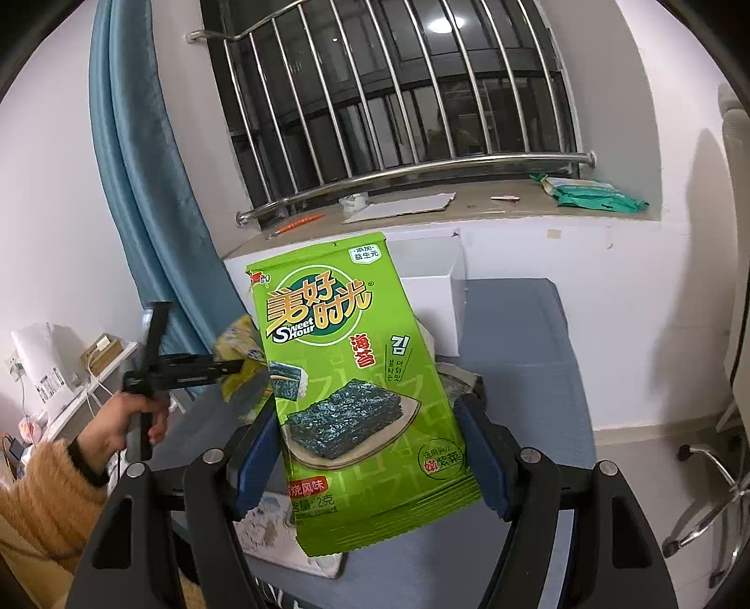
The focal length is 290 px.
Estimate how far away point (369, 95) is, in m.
0.800
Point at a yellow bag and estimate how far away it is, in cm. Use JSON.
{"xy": [239, 352], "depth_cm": 37.0}
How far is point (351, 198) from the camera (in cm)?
83.9
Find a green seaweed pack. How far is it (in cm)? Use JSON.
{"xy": [347, 375], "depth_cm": 11.1}
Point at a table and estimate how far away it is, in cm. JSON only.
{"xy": [516, 356], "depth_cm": 33.9}
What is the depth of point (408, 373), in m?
0.112
